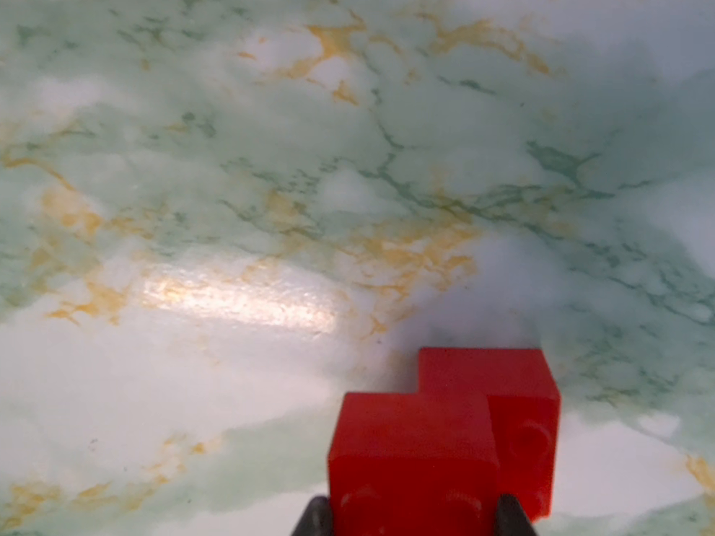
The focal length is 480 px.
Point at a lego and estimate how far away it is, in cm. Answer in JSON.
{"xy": [410, 460], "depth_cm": 8.3}
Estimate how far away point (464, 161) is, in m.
0.111
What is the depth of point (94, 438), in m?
0.135
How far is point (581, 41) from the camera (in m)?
0.103
